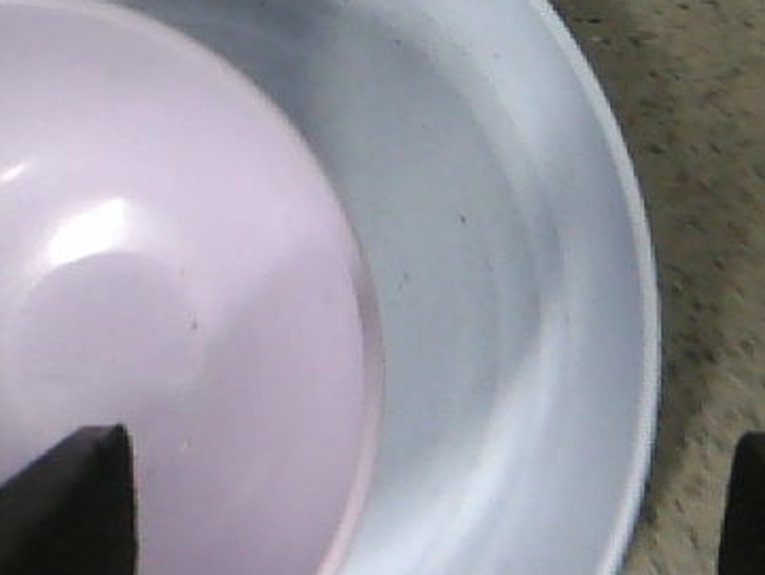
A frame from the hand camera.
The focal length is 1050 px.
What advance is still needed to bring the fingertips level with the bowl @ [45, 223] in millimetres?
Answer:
~113 mm
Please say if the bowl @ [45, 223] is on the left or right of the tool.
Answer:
left
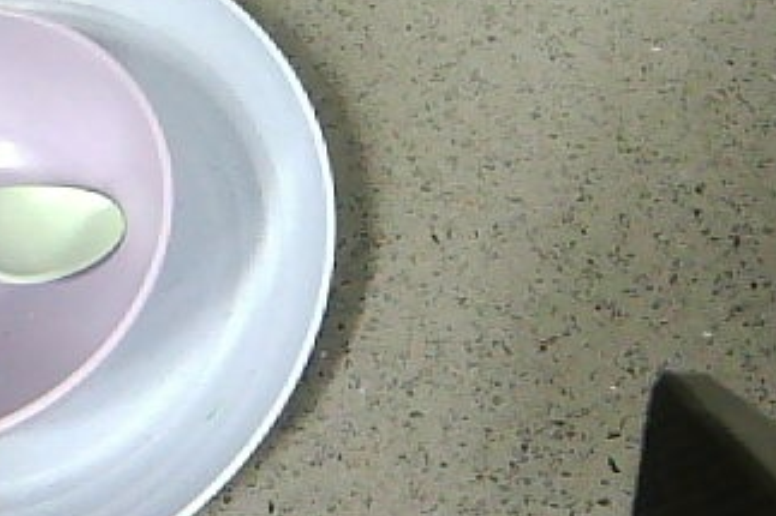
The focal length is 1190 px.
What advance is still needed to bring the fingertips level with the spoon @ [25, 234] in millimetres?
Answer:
~232 mm
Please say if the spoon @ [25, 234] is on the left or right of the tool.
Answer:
left
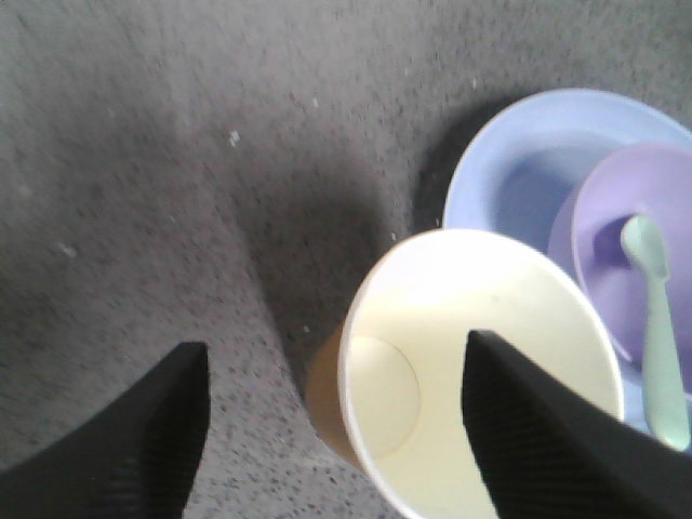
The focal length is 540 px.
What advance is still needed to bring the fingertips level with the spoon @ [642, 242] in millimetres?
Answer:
~188 mm
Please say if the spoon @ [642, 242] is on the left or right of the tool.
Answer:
right
